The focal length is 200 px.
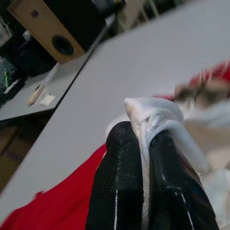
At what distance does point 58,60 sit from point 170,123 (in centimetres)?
103.3

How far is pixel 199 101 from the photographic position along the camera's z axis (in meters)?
0.314

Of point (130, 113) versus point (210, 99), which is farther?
point (210, 99)

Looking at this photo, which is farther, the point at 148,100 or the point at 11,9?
the point at 11,9

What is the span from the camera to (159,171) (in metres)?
0.057

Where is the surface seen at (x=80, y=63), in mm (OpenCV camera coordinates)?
(-151, -224, 871)

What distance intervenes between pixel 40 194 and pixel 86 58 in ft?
1.981

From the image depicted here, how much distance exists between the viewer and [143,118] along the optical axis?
0.074 m

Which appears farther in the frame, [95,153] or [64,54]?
[64,54]

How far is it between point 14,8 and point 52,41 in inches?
7.92

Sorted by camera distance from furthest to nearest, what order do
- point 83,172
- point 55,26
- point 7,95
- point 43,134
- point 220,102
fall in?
point 7,95 → point 55,26 → point 43,134 → point 83,172 → point 220,102

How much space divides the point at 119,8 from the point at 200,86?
868mm

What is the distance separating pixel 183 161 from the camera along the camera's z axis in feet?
0.200

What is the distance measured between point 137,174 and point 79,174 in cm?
36.4

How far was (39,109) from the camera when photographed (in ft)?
2.624

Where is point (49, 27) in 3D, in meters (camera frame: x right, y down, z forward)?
(-0.292, -0.387, 0.885)

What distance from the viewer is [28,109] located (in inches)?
34.67

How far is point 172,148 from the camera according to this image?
64 millimetres

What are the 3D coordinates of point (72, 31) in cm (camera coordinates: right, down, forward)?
(-18.2, -36.4, 86.7)

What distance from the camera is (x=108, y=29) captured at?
39.72 inches

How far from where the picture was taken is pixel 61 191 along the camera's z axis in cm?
39.2

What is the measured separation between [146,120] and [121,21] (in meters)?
1.158

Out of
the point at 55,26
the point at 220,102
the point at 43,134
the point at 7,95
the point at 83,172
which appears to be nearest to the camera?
the point at 220,102
